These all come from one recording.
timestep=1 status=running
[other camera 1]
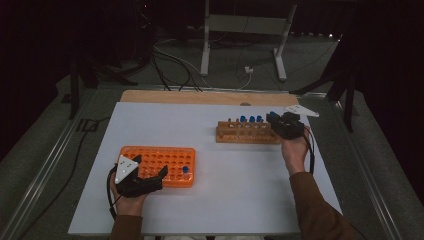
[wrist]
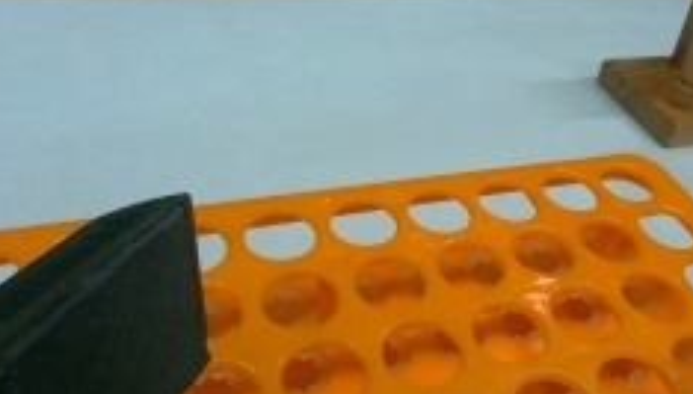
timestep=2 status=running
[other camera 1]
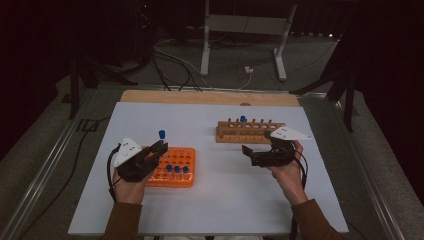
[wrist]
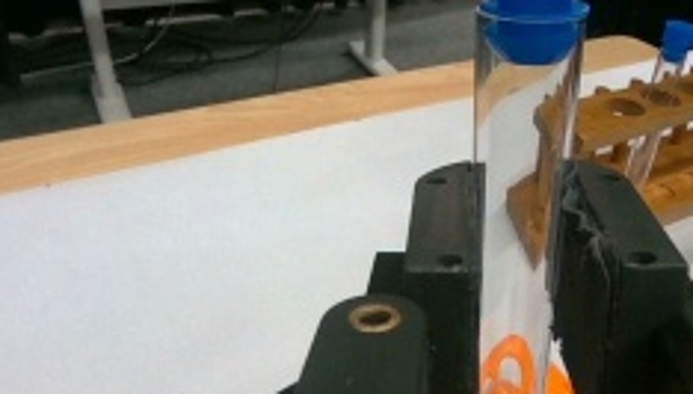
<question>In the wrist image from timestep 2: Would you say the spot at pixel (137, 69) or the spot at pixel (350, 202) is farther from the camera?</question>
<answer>The spot at pixel (137, 69)</answer>
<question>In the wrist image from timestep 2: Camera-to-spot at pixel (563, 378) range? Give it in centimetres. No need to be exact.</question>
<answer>About 22 cm</answer>
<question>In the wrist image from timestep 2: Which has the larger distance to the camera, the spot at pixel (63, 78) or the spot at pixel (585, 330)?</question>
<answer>The spot at pixel (63, 78)</answer>
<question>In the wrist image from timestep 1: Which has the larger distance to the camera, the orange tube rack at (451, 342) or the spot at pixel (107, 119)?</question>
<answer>The spot at pixel (107, 119)</answer>
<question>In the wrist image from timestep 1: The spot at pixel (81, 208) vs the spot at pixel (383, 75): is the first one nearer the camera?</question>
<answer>Yes</answer>
